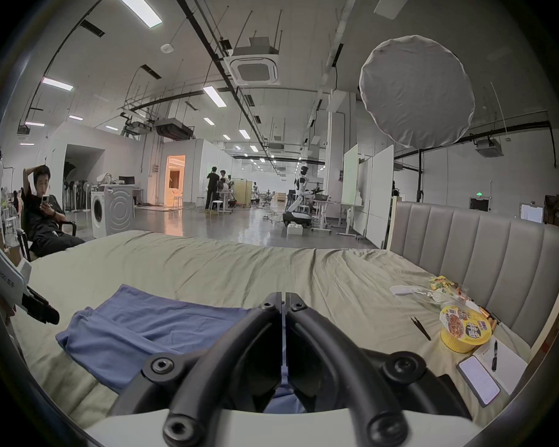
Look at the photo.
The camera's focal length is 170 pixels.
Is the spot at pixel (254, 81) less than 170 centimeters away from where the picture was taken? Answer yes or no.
no

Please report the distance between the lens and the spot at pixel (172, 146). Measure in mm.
6385 millimeters

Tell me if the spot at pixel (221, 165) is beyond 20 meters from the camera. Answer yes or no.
no

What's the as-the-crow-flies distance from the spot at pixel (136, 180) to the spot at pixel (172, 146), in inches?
87.0 inches

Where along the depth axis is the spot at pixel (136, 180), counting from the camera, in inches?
228.9 inches

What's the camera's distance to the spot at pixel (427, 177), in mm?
6400 millimeters

